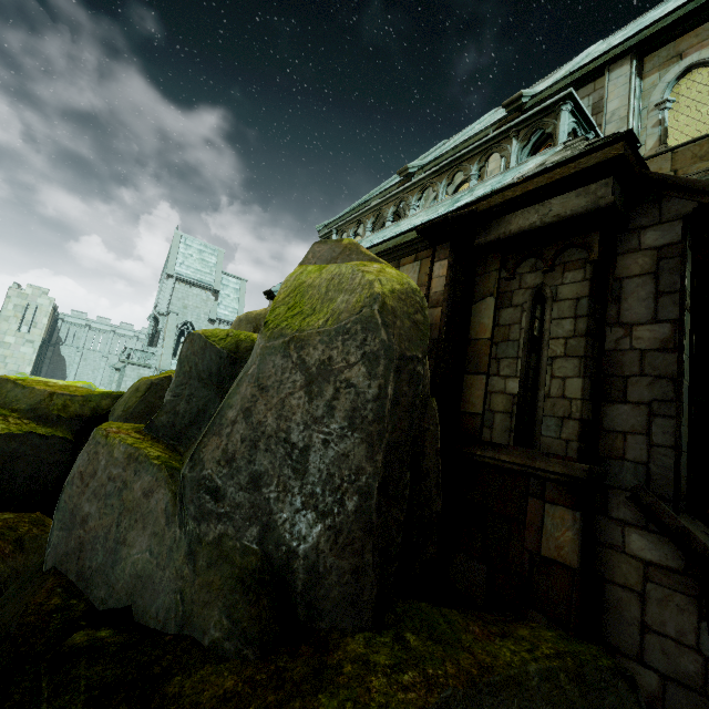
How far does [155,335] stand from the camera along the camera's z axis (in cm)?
3953

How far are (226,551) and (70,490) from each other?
7.12 ft

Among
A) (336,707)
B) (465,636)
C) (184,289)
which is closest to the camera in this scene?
(336,707)

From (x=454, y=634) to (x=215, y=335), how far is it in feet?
12.0

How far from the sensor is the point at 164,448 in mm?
3996

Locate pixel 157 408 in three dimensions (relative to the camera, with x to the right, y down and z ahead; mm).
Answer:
(-3766, 1029, 6789)

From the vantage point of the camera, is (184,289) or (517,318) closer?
(517,318)

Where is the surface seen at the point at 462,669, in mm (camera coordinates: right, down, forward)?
(773, 2256, 2537)

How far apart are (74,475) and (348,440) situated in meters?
3.14

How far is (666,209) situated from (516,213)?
1888 mm

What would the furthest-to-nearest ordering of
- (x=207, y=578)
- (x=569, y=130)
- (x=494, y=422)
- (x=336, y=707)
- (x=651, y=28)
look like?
(x=651, y=28) > (x=569, y=130) > (x=494, y=422) > (x=207, y=578) > (x=336, y=707)

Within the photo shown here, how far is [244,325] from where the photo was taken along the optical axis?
19.6 feet

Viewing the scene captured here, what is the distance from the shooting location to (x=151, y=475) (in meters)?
3.33

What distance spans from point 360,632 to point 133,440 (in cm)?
287

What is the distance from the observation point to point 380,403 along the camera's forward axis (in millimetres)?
2809

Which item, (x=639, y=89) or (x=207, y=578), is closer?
(x=207, y=578)

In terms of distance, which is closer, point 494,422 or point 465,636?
point 465,636

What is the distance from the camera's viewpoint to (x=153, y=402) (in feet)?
22.2

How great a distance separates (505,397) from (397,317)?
3283mm

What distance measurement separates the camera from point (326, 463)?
9.16ft

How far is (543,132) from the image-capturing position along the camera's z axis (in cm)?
974

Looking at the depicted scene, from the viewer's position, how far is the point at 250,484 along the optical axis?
2.91m

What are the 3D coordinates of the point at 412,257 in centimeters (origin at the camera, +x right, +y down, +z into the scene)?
(129, -215, 787)
